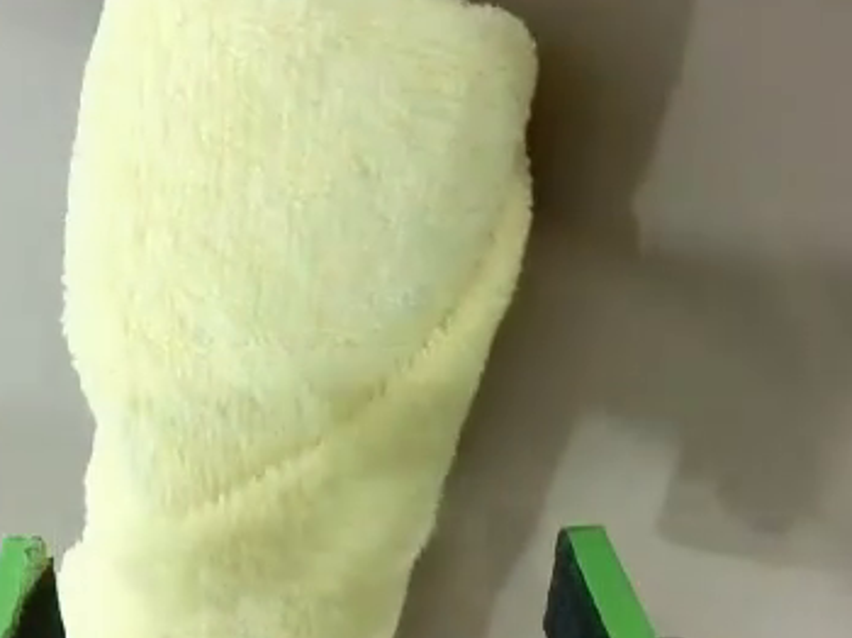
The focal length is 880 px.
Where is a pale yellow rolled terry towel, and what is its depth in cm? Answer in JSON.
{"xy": [278, 420], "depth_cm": 13.7}
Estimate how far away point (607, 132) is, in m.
0.155
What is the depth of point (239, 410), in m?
0.137
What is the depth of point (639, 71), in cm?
14.8
